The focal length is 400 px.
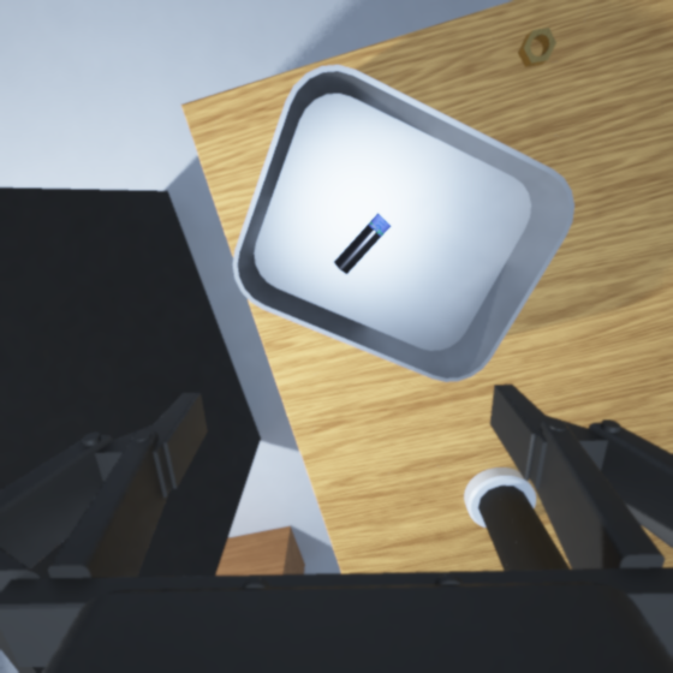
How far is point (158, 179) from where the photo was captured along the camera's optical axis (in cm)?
111.0

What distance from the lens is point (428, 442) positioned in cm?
52.6

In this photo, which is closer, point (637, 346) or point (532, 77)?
point (532, 77)

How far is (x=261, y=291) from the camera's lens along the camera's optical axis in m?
0.415

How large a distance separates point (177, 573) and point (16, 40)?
51.93 inches

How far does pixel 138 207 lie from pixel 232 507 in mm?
784

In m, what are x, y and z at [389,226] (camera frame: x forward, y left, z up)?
(0.416, -0.056, 0.114)

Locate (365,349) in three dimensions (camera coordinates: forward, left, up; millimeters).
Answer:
(398, -29, -13)

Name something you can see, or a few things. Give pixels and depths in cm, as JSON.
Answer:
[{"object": "nut", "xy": [546, 42], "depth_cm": 37.0}, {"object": "battery", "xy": [362, 243], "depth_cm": 41.8}, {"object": "bin", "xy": [434, 245], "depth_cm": 43.8}]

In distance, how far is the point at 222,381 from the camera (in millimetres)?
1180

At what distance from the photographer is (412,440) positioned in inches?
20.69

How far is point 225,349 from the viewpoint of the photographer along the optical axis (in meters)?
1.258

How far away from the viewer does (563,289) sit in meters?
0.455

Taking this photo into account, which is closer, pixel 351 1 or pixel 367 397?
pixel 367 397

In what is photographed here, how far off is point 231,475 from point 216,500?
0.374 ft

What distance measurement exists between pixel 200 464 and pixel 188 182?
0.755 metres

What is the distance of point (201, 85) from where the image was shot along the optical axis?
1.033 m

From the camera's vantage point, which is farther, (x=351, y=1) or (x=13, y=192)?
(x=351, y=1)
